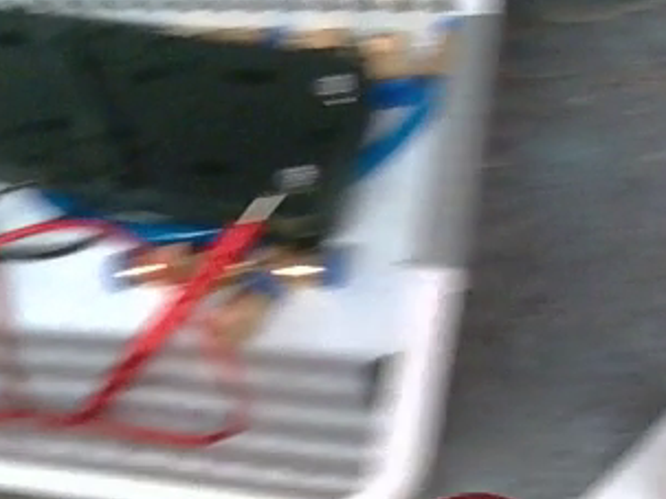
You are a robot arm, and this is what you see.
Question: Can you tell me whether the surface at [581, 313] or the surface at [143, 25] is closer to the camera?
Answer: the surface at [581, 313]

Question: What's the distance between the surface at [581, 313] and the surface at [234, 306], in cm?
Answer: 11.9 cm

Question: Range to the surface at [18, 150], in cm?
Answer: 33.0 cm

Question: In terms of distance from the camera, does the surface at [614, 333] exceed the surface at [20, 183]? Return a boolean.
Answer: false

